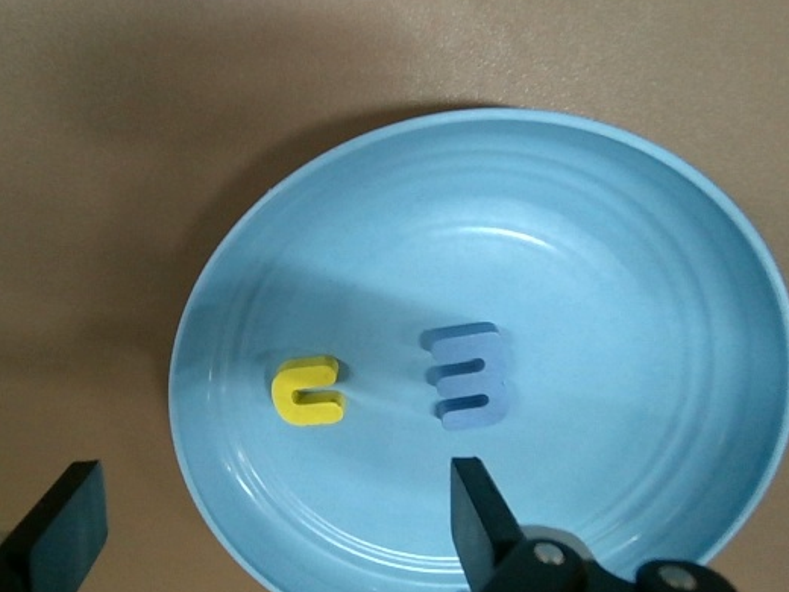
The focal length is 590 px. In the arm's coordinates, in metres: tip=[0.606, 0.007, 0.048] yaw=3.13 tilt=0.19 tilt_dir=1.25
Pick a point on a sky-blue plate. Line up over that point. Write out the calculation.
Sky-blue plate: at (616, 220)
Where the gripper would land: (292, 390)
Gap right in the image ~ 0.103 m
Gap up in the image ~ 0.060 m
Image right, in the arm's axes = (cos(yaw), sin(yaw)) = (cos(3.13), sin(3.13)) = (-1.000, 0.012)
Image up, in the arm's axes = (-sin(yaw), cos(yaw)) = (-0.012, -1.000)
Move = gap right * image right + gap up * image up = 0.103 * (-1.000, 0.012) + 0.060 * (-0.012, -1.000) = (-0.104, -0.059) m
New position = tip + move = (0.606, 0.007) + (-0.104, -0.059) = (0.502, -0.052) m
Length of the move = sqrt((-0.104)**2 + (-0.059)**2) = 0.120 m
Lined up already (within 0.02 m)? 0.120 >= 0.02, so no
